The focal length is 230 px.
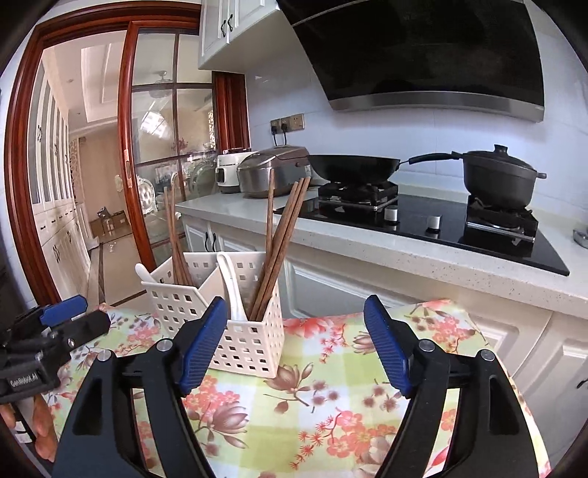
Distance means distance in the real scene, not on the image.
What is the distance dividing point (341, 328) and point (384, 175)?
464mm

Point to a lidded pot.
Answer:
(499, 176)

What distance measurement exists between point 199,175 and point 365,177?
1160 millimetres

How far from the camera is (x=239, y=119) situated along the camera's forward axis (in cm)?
133.9

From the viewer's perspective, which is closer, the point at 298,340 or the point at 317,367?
the point at 317,367

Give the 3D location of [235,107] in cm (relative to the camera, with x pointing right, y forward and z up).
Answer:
(-41.0, 131.6, 93.2)

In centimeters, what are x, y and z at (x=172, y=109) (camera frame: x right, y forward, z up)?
(-76.4, 107.8, 83.5)

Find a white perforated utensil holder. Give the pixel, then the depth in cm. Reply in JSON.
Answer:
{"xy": [242, 331], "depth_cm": 21.8}

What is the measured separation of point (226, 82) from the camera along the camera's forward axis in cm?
123.3

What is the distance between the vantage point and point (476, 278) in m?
0.274

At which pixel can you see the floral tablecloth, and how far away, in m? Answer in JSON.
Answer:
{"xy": [330, 386], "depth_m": 0.236}

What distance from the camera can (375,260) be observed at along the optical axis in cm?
40.3

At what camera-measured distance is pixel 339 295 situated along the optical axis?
53.5 centimetres

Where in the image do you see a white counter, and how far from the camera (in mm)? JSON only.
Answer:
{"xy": [404, 257], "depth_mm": 362}

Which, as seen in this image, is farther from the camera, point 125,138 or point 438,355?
point 125,138

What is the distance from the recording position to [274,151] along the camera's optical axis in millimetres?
894

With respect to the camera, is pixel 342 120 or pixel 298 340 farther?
pixel 342 120

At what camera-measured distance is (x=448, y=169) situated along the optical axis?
0.706 m

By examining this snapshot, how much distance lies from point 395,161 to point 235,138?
1.187 m

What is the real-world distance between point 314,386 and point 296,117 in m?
1.215

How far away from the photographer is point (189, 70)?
1.038 metres
